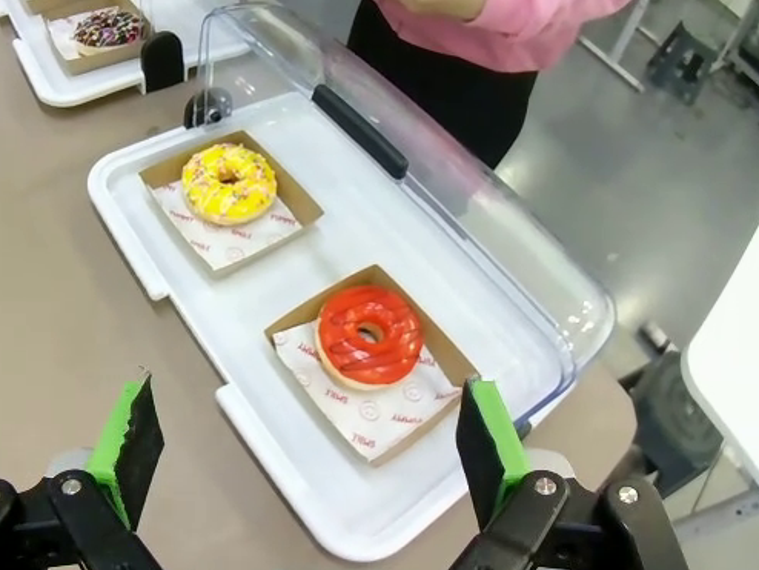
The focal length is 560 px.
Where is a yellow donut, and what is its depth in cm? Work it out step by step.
Location: (229, 182)
Endpoints: (183, 184), (275, 184)
Size in the image = 275 − 183 = 92 px
Real size ≈ 9.1 cm
Distance from the camera = focal length × real size / size in the image = 560 × 9.1 / 92 = 55.4 cm
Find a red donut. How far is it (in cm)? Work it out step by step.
Location: (369, 334)
Endpoints: (317, 338), (423, 338)
Size in the image = 423 − 317 = 106 px
Real size ≈ 9.1 cm
Distance from the camera = focal length × real size / size in the image = 560 × 9.1 / 106 = 48.1 cm
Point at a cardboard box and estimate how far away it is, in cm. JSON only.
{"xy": [165, 172], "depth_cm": 55.6}
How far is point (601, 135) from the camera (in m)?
2.402
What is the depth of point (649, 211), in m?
2.128
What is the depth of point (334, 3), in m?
2.615
